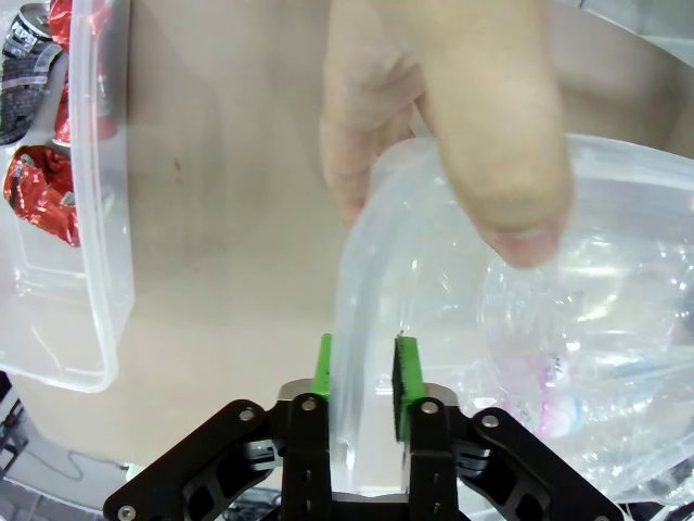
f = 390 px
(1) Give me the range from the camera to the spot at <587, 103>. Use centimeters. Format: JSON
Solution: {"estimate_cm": 26.8}
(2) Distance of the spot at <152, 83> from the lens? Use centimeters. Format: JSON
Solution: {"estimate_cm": 25.1}
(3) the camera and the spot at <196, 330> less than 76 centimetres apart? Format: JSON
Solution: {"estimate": true}
